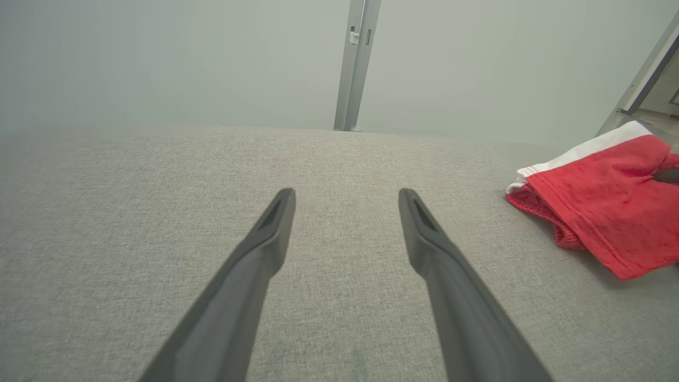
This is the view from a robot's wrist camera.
The point at (200, 38) — depth? (Unit: mm)

About 572 mm.

What is the depth value of the point at (306, 365)? (Unit: mm)

About 149 mm.

When you look at this photo, can you tell me which of the two, the point at (111, 341) or the point at (565, 119), is positioned farther away from the camera that took it?

The point at (565, 119).

